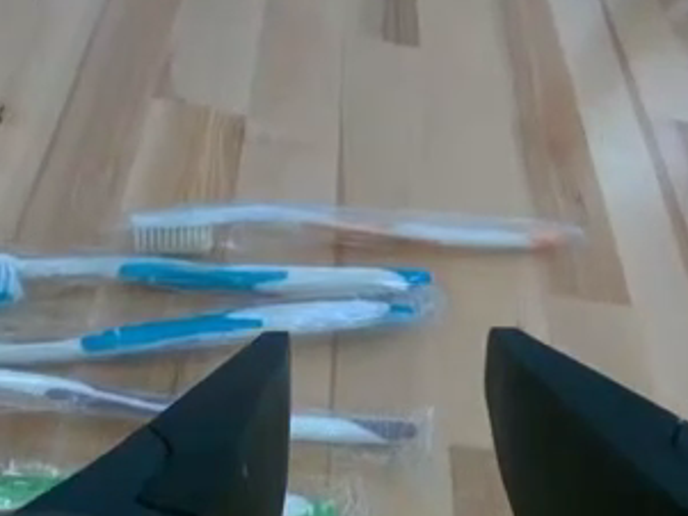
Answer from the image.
1. Distance of pixel (686, 222) from the lens? I need it in centimeters. Reply in plain English.
Looking through the camera, pixel (686, 222) is about 37.1 cm away.
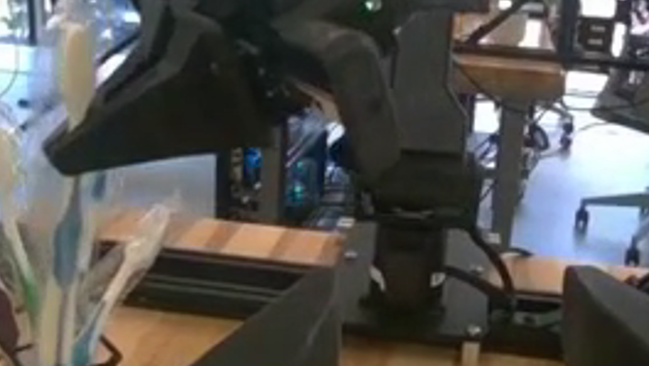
2. Distance of pixel (365, 128) from the lens? I need it in centimeters. Reply in plain English.
Looking through the camera, pixel (365, 128) is about 27.1 cm away.
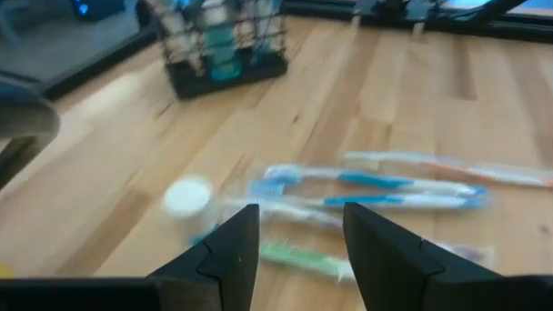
3. Distance of pixel (58, 186) from the lens? I need it in centimeters. Reply in plain English.
Looking through the camera, pixel (58, 186) is about 26.5 cm away.
